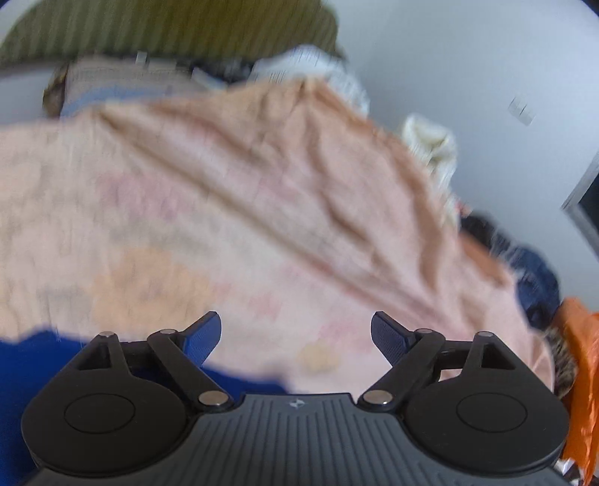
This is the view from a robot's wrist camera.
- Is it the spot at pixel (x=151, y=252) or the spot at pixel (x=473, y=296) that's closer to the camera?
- The spot at pixel (x=151, y=252).
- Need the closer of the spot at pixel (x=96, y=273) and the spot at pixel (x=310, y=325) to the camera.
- The spot at pixel (x=96, y=273).
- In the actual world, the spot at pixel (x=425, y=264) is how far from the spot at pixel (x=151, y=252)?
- 363 millimeters.
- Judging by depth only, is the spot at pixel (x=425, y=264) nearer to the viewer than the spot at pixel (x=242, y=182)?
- No.
